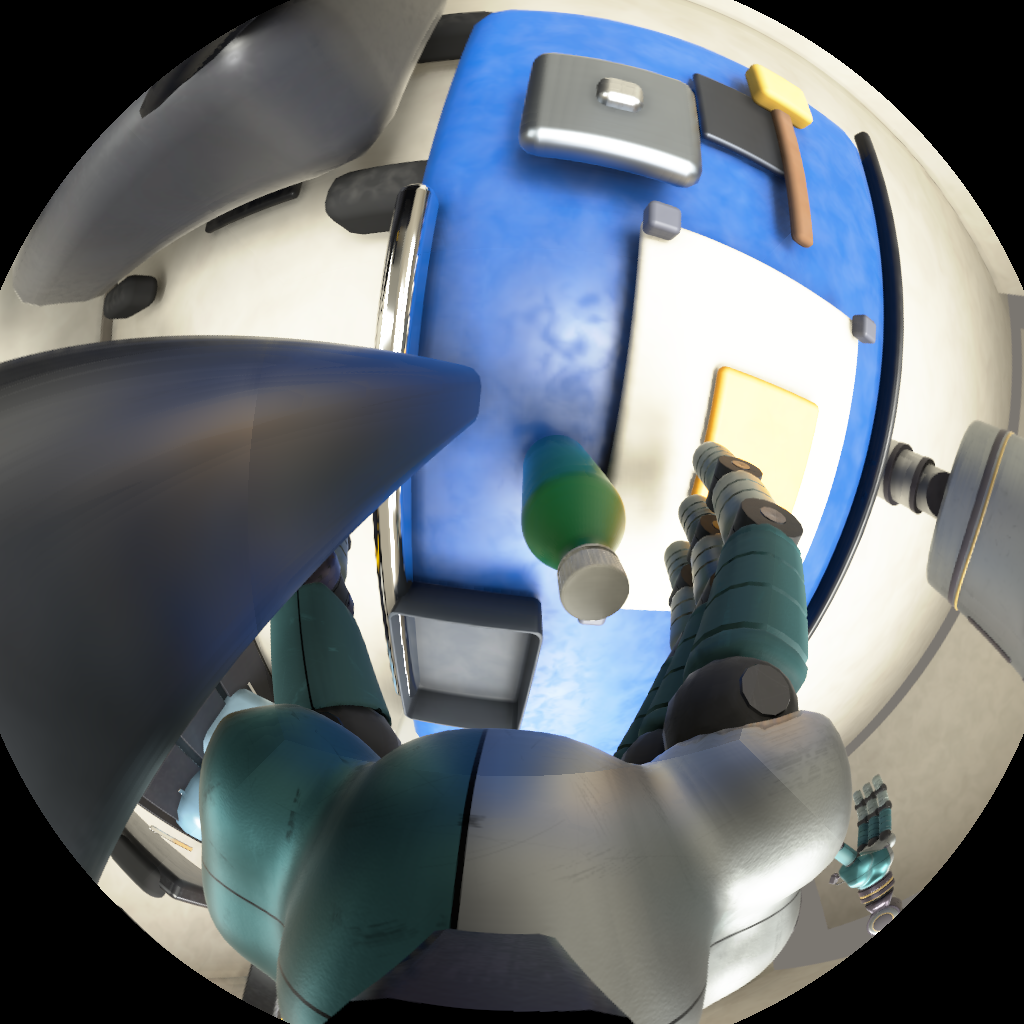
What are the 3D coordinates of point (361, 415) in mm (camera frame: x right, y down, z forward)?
(-31, -20, 63)

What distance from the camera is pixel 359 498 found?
0.068 metres

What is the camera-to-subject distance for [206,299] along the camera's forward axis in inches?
31.02

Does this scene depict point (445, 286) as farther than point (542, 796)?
Yes

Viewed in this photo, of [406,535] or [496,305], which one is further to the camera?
[406,535]

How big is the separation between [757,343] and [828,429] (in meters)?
0.123

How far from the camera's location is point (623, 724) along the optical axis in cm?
42.6

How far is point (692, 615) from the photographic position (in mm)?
121

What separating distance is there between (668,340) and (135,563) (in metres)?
0.273

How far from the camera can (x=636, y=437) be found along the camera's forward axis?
0.770 ft

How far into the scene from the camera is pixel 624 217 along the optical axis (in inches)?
7.64

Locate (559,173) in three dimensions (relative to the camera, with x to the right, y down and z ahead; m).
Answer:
(0.040, -0.287, 0.180)

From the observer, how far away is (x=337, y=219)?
544 mm

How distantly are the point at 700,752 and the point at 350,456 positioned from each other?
82mm

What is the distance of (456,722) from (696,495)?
0.359m

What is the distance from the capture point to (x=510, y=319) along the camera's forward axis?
0.237 meters

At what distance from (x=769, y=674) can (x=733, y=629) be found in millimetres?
15

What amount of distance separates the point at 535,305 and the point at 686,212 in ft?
0.577

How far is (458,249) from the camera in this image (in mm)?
213

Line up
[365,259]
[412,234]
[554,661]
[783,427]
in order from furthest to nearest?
[365,259] → [554,661] → [783,427] → [412,234]

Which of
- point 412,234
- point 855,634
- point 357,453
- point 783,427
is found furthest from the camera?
point 855,634

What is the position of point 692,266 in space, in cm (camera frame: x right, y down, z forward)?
(13.6, -18.5, 18.0)

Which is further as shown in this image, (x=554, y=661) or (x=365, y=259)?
(x=365, y=259)
